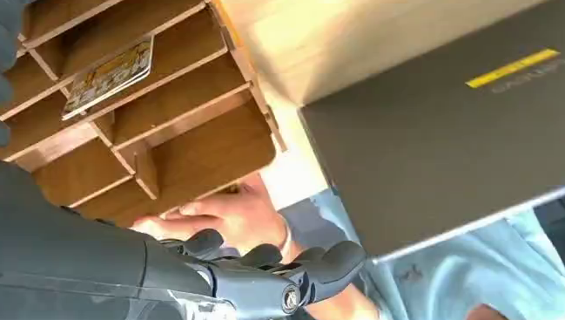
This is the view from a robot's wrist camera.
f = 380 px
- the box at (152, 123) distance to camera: 235 millimetres
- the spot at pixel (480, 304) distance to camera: 639 millimetres
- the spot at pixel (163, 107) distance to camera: 240 millimetres
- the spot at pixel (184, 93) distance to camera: 240 millimetres
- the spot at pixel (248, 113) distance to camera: 292 millimetres
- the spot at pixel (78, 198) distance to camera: 262 millimetres
